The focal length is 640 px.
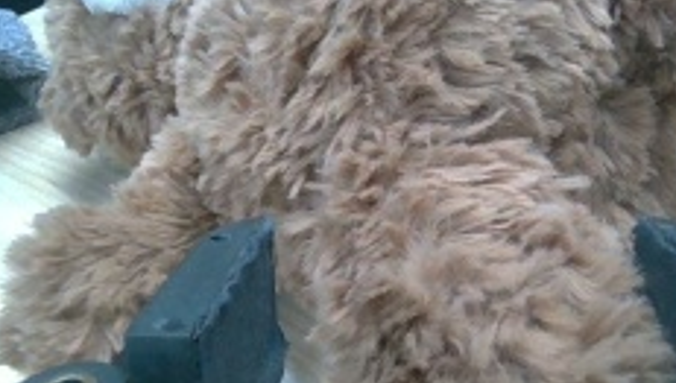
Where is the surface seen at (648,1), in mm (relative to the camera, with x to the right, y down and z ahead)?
(66, -41, 132)

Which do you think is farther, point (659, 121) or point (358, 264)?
point (659, 121)

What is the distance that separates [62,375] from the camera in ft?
0.230

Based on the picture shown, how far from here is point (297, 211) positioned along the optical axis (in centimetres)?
11.1

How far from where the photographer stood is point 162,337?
0.070 metres

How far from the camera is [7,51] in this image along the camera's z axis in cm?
36.4

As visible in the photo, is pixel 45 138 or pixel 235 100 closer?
pixel 235 100

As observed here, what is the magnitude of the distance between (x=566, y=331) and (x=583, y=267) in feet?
0.036

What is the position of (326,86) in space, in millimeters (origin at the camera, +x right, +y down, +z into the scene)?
(-2, -18, 111)

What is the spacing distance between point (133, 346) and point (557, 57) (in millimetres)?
87

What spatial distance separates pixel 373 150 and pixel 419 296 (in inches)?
1.07

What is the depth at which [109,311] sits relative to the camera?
0.143 meters

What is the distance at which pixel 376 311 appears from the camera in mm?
82

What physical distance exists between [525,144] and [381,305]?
0.129 feet

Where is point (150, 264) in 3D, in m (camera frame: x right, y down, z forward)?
(-0.042, 0.017, 0.149)

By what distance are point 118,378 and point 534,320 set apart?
0.161 feet

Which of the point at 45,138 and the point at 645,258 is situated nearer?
the point at 645,258

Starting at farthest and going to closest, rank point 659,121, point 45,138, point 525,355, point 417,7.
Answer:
point 45,138 > point 659,121 > point 417,7 > point 525,355

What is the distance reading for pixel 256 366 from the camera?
0.087 m

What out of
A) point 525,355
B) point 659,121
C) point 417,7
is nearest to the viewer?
point 525,355

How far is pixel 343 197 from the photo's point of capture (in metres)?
0.097

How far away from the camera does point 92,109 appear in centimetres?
23.8

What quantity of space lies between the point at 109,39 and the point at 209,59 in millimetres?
109
